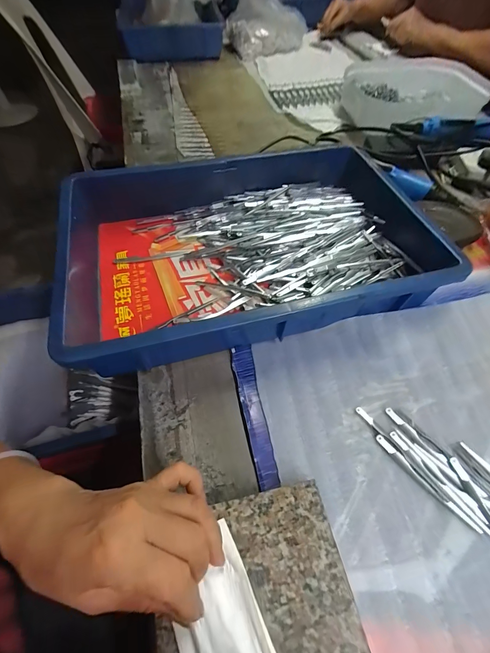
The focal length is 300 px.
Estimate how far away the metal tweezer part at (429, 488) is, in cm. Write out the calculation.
Edge pixels: (382, 434), (482, 534)
Physical span ≈ 12.8 cm
Apparent span = √((482 − 382)² + (534 − 434)²) = 141 px
Distance = focal length × physical span / apparent span = 300 × 12.8 / 141 = 27.2 cm
